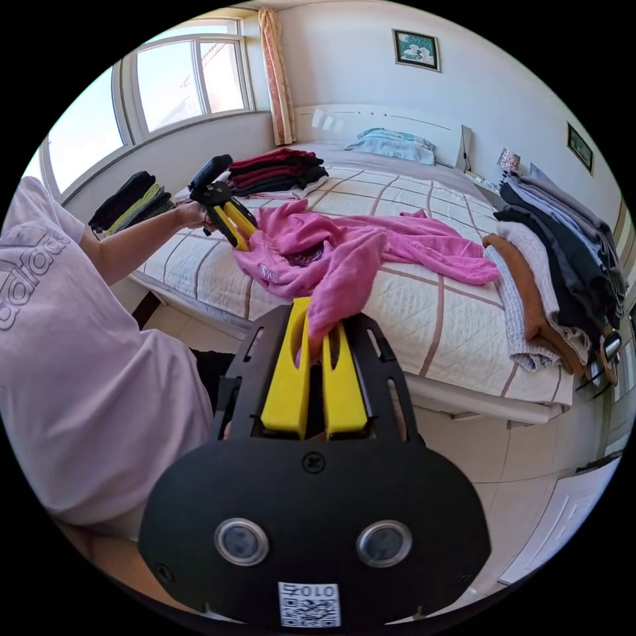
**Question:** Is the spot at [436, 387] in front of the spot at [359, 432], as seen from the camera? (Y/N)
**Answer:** N

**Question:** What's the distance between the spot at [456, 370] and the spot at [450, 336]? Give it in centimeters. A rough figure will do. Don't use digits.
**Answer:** six centimetres

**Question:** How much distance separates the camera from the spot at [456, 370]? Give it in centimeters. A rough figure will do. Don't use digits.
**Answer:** twenty-five centimetres

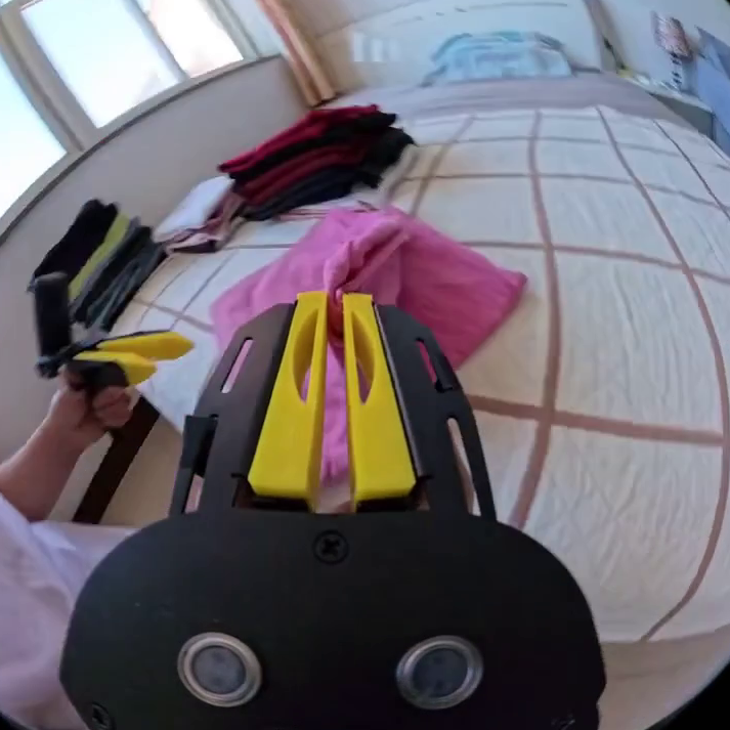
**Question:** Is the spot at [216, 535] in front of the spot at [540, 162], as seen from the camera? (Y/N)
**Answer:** Y

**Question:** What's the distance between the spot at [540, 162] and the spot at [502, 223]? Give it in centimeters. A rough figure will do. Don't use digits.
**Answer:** twenty-one centimetres

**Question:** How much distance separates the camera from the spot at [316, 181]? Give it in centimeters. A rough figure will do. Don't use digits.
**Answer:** thirty-nine centimetres

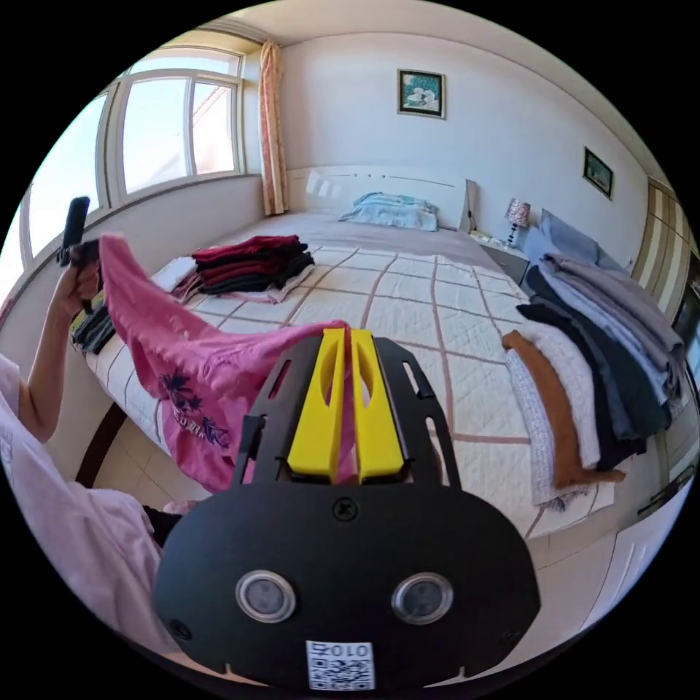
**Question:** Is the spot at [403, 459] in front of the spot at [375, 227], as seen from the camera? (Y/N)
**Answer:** Y

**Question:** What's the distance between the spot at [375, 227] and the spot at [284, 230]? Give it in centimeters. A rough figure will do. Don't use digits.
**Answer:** sixty-four centimetres

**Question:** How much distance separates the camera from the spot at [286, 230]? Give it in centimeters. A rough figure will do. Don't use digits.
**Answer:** one hundred twenty-one centimetres

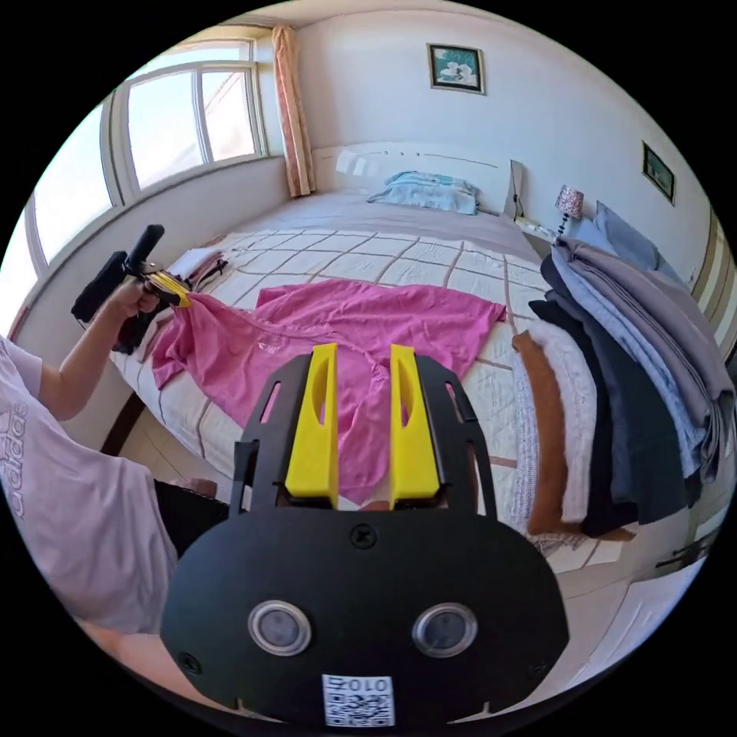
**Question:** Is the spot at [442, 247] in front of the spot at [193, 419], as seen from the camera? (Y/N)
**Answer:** N

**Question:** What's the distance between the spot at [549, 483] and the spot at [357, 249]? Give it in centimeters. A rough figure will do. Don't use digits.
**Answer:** seventy-eight centimetres

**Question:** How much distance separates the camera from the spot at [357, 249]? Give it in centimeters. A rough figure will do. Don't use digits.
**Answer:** sixty-seven centimetres

